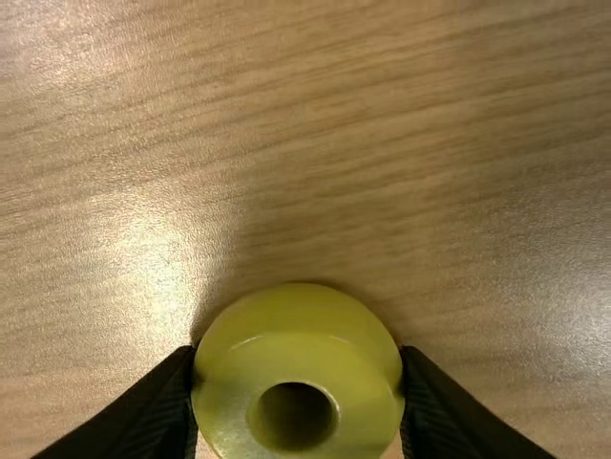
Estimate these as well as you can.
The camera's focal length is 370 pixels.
Estimate how far from the lens the spot at column 424, row 335 is.
9.5 cm
If I'm looking through this camera, how far away is the spot at column 262, row 197?
8.5 cm
depth from camera for the spot at column 42, row 139
8.2 cm
In this picture, how far from the camera is the spot at column 203, row 103?
7.9 cm
Now find how far the spot at column 141, row 338 is from the spot at column 325, row 307.
5.1 cm
Estimate the distance between the camera and the spot at column 141, row 338.
9.7 cm
